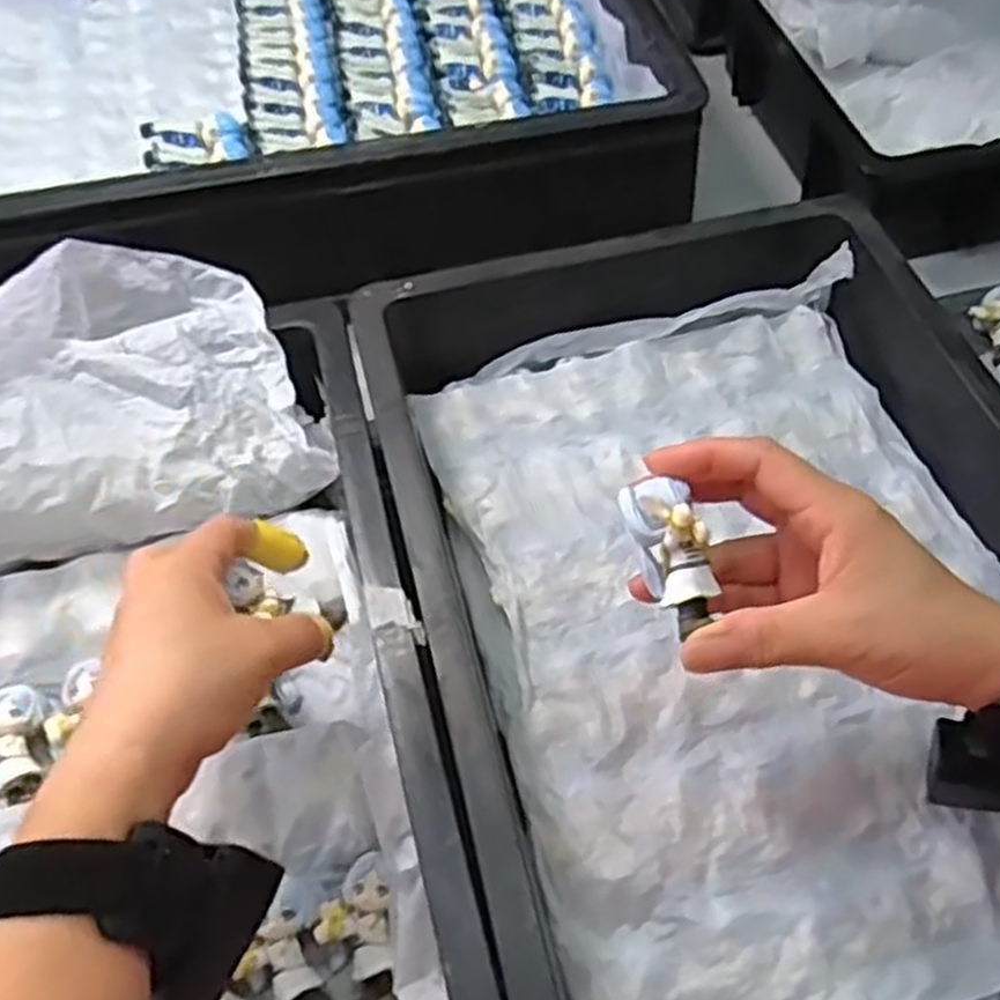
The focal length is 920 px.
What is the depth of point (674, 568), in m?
0.328
